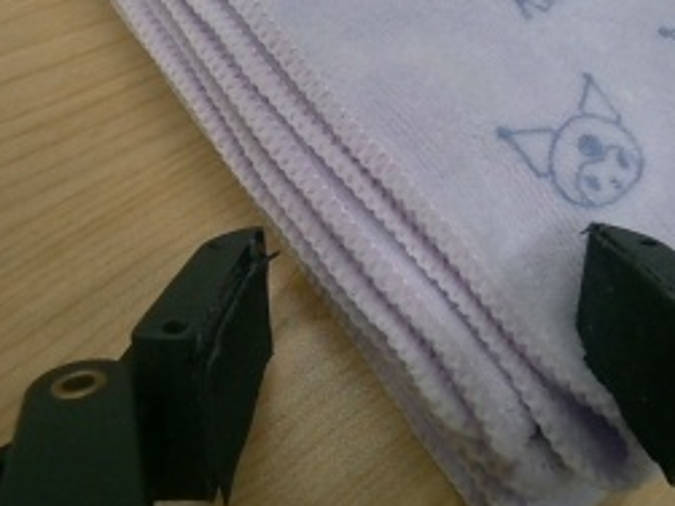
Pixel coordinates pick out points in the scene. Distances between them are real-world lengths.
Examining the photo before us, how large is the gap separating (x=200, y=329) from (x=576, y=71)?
0.263 ft

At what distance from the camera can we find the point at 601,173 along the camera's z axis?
95mm

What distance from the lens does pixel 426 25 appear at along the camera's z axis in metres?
0.104

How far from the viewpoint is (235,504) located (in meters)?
0.104

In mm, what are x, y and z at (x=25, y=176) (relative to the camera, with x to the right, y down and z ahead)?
(-67, -17, 128)

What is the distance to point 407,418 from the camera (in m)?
0.110

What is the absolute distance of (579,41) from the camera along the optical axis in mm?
107

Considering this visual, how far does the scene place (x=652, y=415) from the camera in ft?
0.242

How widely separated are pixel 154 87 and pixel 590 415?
11.6 cm

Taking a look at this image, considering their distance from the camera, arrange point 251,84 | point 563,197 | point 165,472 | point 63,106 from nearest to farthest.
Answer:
1. point 165,472
2. point 563,197
3. point 251,84
4. point 63,106

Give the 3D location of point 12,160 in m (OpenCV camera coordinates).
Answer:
(-0.071, -0.020, 0.129)

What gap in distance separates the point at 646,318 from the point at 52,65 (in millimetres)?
137

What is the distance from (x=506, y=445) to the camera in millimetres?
79

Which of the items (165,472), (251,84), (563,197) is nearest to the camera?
(165,472)

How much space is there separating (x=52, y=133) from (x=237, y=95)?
49 millimetres

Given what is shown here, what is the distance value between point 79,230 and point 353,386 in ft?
0.214

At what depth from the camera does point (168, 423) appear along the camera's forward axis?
0.229ft

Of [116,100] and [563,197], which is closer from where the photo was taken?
[563,197]

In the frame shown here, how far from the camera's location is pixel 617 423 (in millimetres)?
81

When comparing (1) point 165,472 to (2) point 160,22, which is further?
(2) point 160,22

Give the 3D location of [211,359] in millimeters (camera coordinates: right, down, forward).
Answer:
(-15, 13, 72)

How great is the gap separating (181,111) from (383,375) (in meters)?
0.076

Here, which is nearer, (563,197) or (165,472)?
(165,472)
